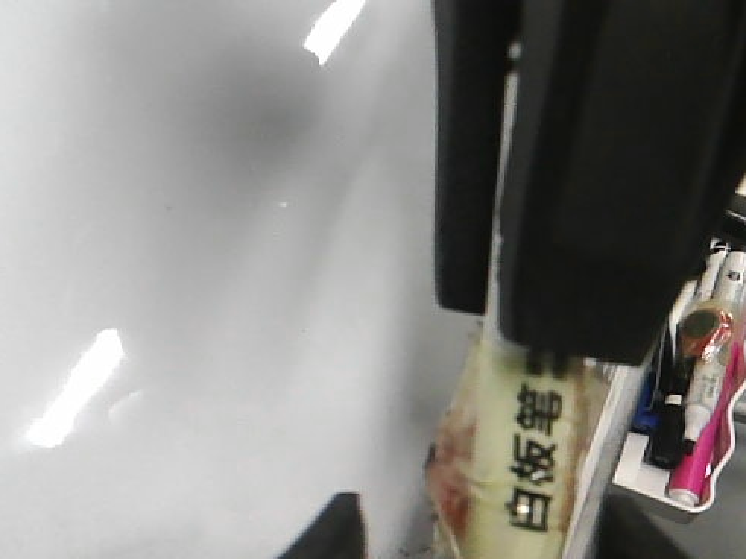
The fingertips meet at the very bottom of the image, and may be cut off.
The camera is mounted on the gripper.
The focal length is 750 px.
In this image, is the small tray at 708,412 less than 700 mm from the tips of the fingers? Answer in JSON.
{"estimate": true}
